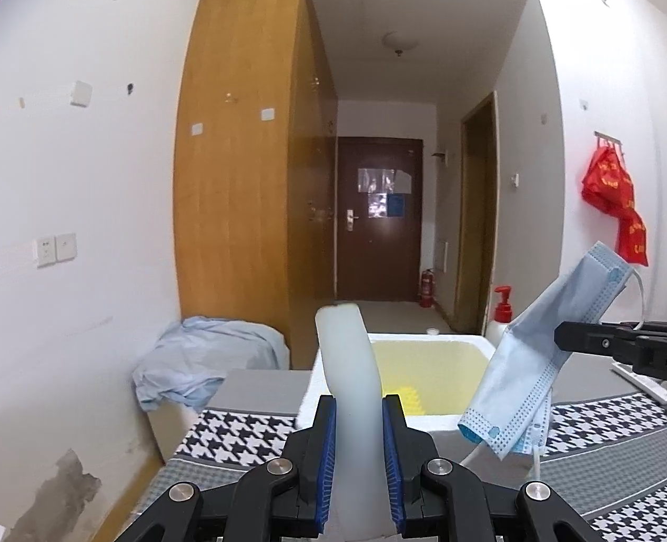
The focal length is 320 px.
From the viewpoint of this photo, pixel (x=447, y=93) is 3.08m away.
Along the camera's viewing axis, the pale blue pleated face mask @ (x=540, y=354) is 0.17m out.
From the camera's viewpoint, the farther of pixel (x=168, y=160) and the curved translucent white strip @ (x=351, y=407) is pixel (x=168, y=160).
